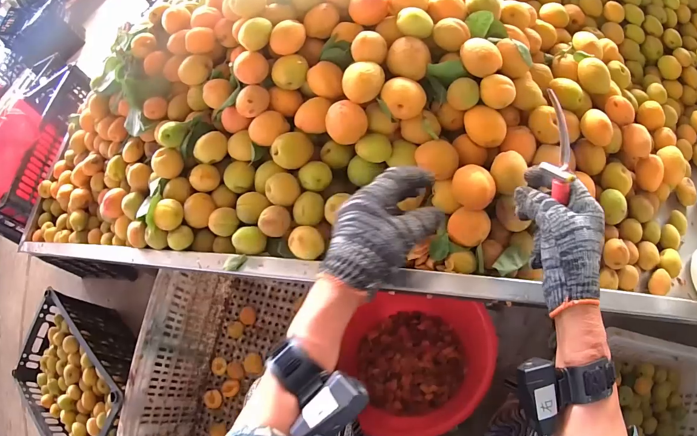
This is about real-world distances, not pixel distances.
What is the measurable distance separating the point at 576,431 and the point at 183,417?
0.861 m

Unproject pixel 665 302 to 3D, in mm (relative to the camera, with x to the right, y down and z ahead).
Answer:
(453, 92, 378)

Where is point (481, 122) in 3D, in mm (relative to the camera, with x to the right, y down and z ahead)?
(154, -116, 408)

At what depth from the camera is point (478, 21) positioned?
40.2 centimetres

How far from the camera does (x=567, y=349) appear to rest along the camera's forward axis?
27.9 cm

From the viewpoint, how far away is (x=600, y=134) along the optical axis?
0.386 meters

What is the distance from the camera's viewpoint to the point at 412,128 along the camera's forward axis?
1.459 feet

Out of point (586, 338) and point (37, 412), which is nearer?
point (586, 338)

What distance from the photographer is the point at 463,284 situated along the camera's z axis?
530 millimetres

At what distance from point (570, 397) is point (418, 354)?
47.2 centimetres

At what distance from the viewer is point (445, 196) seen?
433 mm

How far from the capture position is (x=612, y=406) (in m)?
0.236

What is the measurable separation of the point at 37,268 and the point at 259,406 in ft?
5.190

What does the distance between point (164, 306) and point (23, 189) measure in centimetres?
50.8

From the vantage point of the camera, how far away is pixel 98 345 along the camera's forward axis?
752mm

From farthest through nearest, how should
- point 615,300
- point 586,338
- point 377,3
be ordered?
point 377,3 > point 615,300 > point 586,338

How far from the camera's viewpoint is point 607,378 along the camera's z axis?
0.244 meters

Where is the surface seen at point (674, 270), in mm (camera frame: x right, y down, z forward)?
(472, 47, 383)

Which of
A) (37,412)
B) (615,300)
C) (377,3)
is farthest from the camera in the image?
(37,412)

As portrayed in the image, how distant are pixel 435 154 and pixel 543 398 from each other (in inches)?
11.45

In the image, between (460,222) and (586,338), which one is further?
(460,222)

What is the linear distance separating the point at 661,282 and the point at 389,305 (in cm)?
58.9
